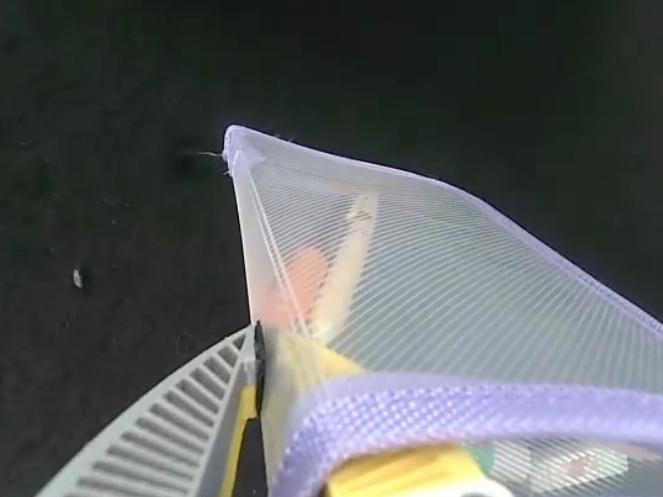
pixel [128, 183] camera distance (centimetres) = 27.6
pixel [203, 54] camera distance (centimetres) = 29.0
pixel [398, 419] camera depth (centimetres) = 8.8
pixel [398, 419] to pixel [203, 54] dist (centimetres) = 25.1
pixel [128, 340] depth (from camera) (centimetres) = 26.9
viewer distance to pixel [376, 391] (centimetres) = 9.2
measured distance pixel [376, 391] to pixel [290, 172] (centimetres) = 17.7
